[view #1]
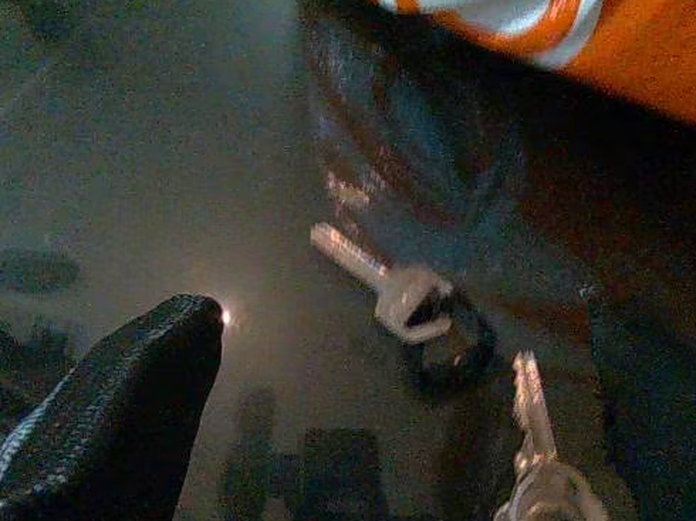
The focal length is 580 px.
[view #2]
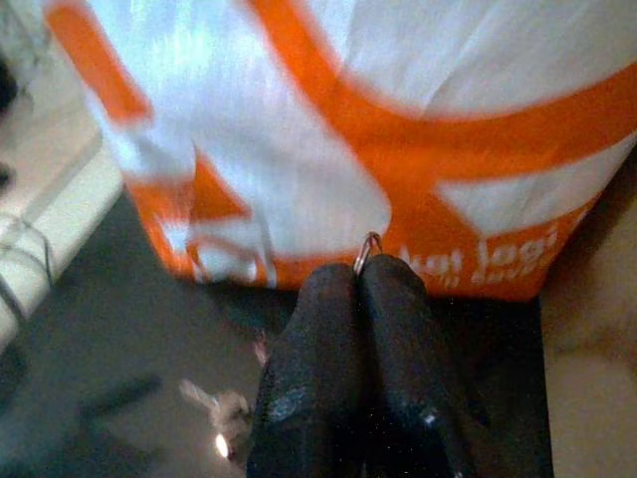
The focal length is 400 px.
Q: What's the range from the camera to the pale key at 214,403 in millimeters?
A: 244
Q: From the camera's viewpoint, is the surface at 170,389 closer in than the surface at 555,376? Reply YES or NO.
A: NO
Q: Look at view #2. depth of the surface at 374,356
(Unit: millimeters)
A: 64
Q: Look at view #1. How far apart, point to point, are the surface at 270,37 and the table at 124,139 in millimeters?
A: 64
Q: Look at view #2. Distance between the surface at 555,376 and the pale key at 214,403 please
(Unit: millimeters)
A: 192
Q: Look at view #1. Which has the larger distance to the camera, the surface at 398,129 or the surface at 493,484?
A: surface at 398,129
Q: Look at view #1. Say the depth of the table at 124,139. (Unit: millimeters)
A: 197
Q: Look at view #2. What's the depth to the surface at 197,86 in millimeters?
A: 157
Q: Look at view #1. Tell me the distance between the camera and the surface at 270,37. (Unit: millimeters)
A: 212
